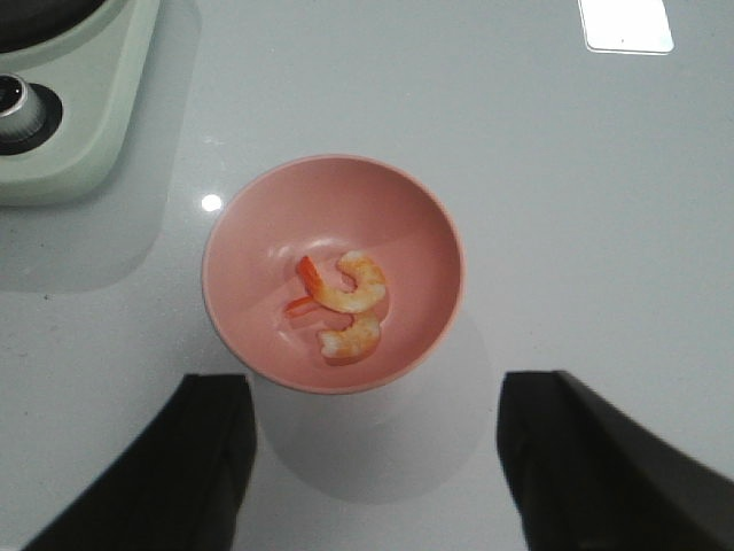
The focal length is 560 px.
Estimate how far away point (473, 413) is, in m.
0.32
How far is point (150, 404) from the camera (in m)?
0.32
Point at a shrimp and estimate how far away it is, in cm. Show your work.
Location: (358, 339)
Edges: (321, 352), (378, 324)
Span in pixels = √((378 - 321)² + (352 - 324)²) = 64 px
True span ≈ 3.7 cm
Depth = focal length · true span / span in pixels = 560 · 3.7 / 64 = 32.4 cm
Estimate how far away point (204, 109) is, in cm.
40.3
